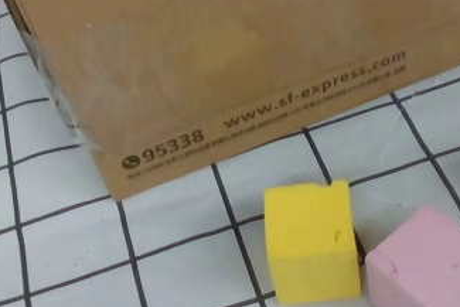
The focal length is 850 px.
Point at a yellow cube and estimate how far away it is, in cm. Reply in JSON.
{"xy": [310, 239], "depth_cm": 34.4}
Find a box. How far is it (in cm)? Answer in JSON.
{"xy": [203, 23], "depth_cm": 35.1}
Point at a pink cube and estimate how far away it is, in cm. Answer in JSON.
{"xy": [429, 273], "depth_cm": 32.4}
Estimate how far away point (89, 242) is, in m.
0.40
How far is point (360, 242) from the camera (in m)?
0.38
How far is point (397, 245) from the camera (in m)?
0.34
